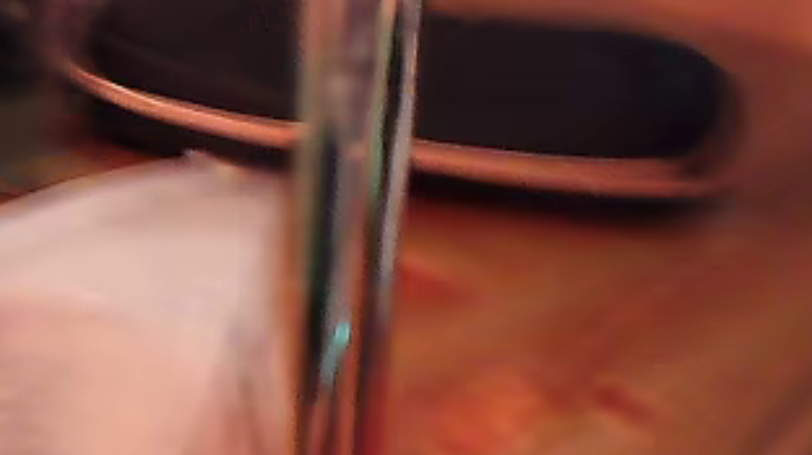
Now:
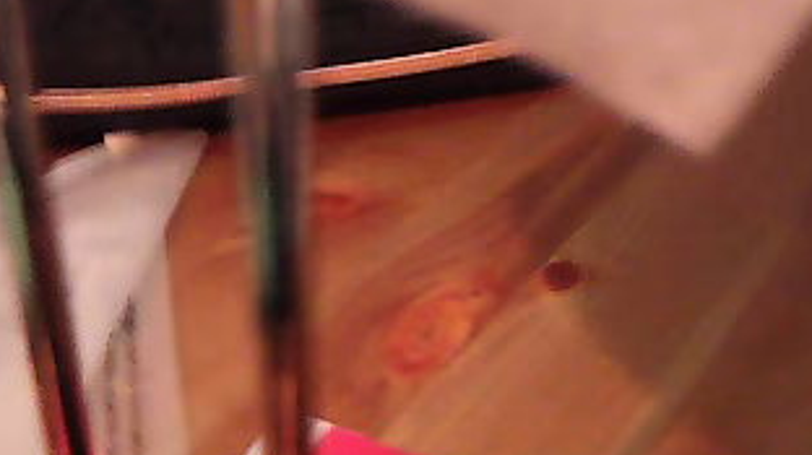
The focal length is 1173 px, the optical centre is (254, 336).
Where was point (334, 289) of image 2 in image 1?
[396, 368]
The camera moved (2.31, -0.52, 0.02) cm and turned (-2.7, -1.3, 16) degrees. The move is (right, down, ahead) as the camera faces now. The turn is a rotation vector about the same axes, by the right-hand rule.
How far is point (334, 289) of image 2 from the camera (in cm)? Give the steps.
Match in image 1: (396, 368)
Lens distortion: small
With the camera's turn undone = (396, 368) rotated by (2.7, 1.3, -16) degrees = (418, 269)
Parallax in x = 418 − 334 = 84 px
Pixels from centre = 418 − 254 = 164 px
Depth = (focal length × move right − pixels from centre × move ahead) / parallax = (1173 × 2.31 − 164 × 0.02) / 84 = (2709.63 − 3.28) / 84 = 2706.35 / 84 = 32.2 cm
